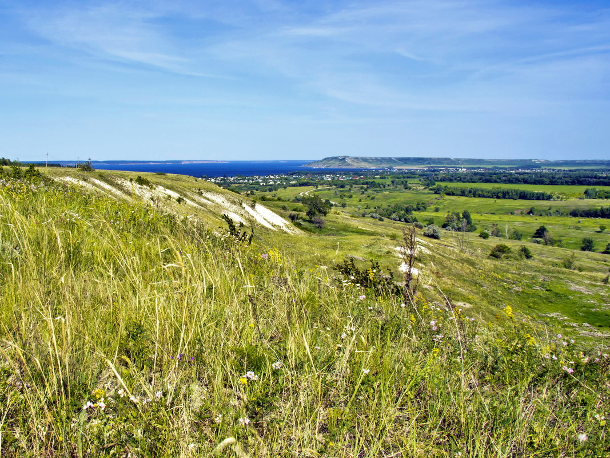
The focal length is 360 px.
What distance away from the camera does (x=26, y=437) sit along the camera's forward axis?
1.79 meters

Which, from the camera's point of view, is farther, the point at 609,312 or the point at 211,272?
the point at 609,312

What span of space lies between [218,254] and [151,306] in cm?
180

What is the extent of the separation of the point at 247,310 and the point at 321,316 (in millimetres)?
806

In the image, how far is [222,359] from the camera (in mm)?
2647

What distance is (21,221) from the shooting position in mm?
4551

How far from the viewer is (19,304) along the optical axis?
2868 mm

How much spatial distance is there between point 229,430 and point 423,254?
43112 millimetres

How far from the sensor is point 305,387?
237 cm

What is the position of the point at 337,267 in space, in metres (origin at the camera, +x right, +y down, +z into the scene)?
(0.94, 1.13, 10.63)

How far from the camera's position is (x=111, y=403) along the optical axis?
83.0 inches

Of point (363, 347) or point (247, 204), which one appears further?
point (247, 204)

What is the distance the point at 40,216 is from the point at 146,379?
13.4ft

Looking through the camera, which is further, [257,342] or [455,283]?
[455,283]

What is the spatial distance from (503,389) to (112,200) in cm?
807

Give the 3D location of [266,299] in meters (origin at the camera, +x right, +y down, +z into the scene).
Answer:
(-0.39, 0.73, 3.78)

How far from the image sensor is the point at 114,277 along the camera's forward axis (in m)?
3.55

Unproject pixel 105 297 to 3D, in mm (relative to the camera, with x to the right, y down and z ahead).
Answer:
(-1739, 598, 3233)

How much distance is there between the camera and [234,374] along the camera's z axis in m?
2.50

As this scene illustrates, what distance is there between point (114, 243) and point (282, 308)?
97.9 inches

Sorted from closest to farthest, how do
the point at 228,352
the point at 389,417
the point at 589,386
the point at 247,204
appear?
1. the point at 389,417
2. the point at 228,352
3. the point at 589,386
4. the point at 247,204

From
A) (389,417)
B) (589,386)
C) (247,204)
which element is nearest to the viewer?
(389,417)

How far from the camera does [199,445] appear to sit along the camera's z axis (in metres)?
1.89
